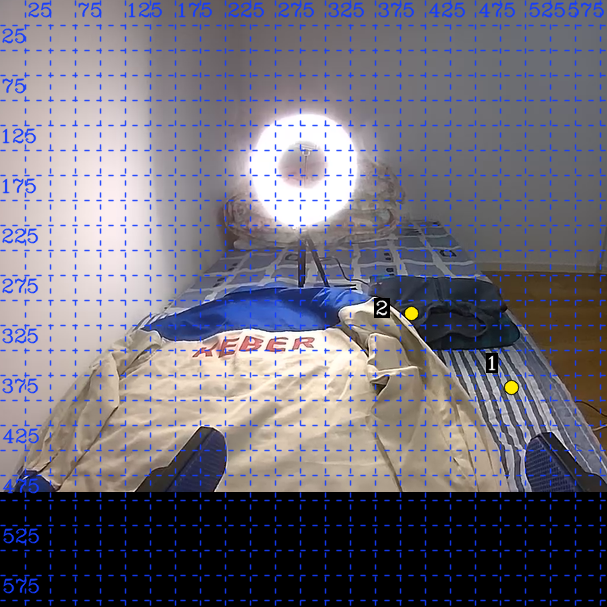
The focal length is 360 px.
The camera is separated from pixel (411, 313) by 27.0 in.
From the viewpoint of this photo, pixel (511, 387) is 20.0 in away.
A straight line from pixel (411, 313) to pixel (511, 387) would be 9.8 in long.
